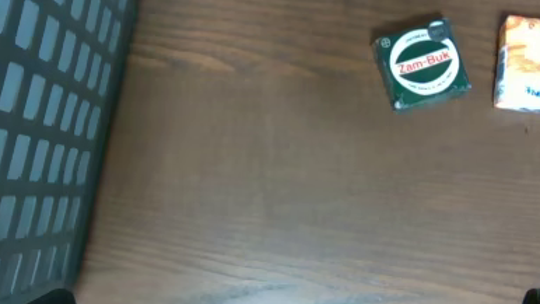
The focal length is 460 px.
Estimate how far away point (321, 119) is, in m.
0.397
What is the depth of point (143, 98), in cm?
41.0
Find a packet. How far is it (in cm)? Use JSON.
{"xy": [533, 86], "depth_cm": 36.1}
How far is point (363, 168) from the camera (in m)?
0.389
